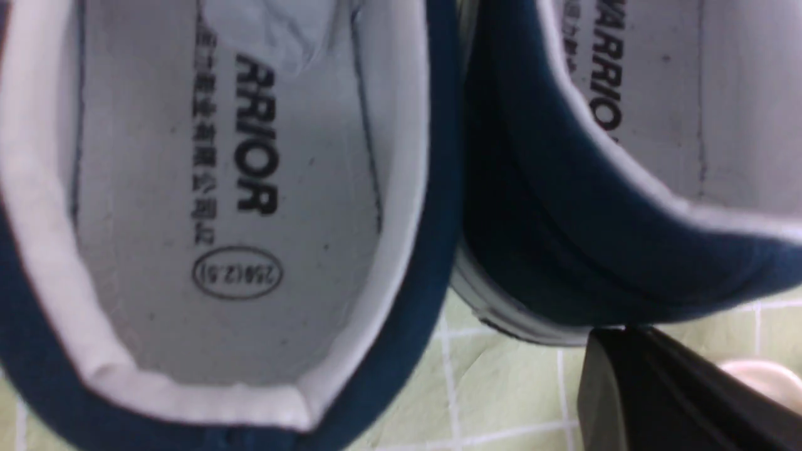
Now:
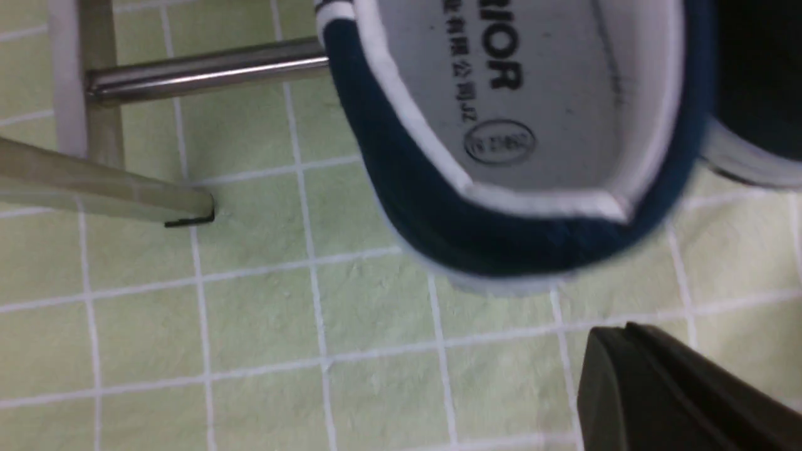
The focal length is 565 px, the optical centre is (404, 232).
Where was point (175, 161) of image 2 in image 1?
out of view
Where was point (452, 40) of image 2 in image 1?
[197, 148]
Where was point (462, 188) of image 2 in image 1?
[92, 369]
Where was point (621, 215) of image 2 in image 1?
[304, 421]
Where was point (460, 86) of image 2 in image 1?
[198, 202]
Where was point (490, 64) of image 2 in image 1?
[240, 182]
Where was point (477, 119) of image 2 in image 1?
[214, 243]
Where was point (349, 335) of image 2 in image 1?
out of view
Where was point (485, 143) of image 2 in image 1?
[220, 271]
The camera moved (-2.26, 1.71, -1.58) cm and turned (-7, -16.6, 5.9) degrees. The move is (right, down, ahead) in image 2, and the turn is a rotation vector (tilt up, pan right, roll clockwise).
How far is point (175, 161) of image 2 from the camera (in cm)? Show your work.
In image 1: out of view, so can't triangulate
Estimated depth ≈ 24.5 cm
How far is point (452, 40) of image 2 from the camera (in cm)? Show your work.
In image 1: (197, 148)
Lens distortion: small
Without the rotation = (197, 148) rotated by (7, 16.6, -5.9) degrees = (356, 96)
Shift in x = 356 − 452 = -96 px
Pixels from centre = 356 − 404 = -48 px
Depth = (focal length × move right − pixels from centre × move ahead) ÷ shift = (565 × (-2.26) − (-48) × (-1.58)) ÷ (-96) = (-1276.9 − 75.84) ÷ (-96) = -1352.74 ÷ (-96) = 14.1 cm
